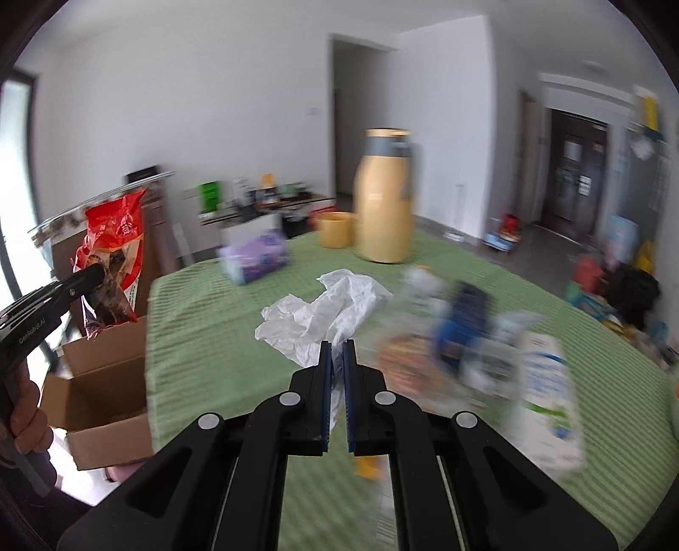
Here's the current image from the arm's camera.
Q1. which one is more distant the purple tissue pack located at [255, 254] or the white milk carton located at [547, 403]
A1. purple tissue pack

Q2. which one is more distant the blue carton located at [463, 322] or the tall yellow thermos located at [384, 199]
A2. tall yellow thermos

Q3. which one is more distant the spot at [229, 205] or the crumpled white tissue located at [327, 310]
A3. spot at [229, 205]

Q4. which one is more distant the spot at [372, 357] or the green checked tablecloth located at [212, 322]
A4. green checked tablecloth located at [212, 322]

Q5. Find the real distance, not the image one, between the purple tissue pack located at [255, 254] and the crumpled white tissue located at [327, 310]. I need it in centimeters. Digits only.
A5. 42.6

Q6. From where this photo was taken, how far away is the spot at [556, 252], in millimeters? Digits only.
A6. 2580

